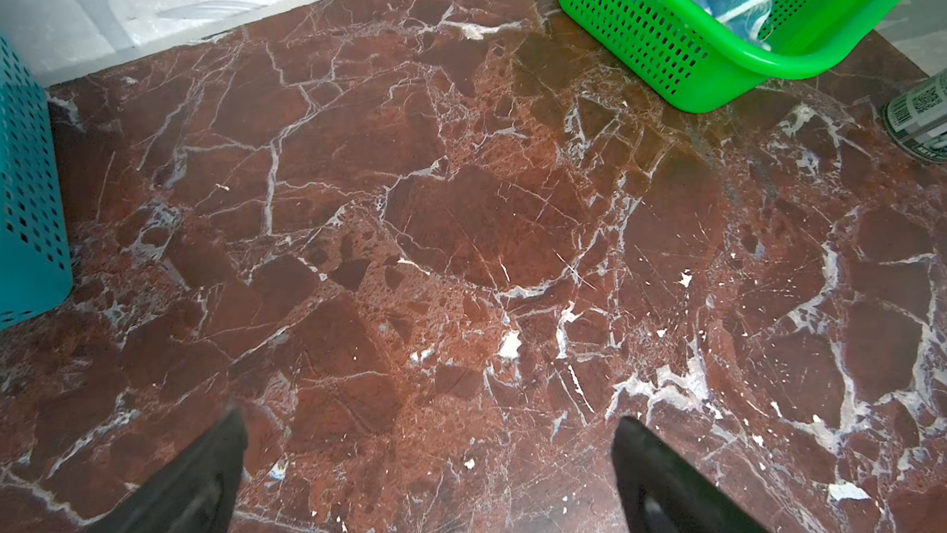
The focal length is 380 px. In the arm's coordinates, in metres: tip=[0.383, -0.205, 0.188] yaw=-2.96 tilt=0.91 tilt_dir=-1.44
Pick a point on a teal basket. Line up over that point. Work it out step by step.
Teal basket: pixel (5, 278)
Going straight down, the gripper lands at: (405, 425)
Error right in the image ≈ -0.223 m
Error up in the image ≈ 0.070 m
Image right, in the arm's axes = (cos(yaw), sin(yaw)) = (cos(-2.96), sin(-2.96)) = (-0.984, -0.181)
Image up, in the arm's axes = (-sin(yaw), cos(yaw)) = (0.181, -0.984)
Move = error right × image right + error up × image up = -0.223 × (-0.984, -0.181) + 0.070 × (0.181, -0.984) = (0.232, -0.029) m
New position = tip + move = (0.383, -0.205) + (0.232, -0.029) = (0.615, -0.234) m
Length of the move = √(0.232² + (-0.029)²) = 0.234 m
Lined up already (within 0.02 m)? 0.234 ≥ 0.02, so no
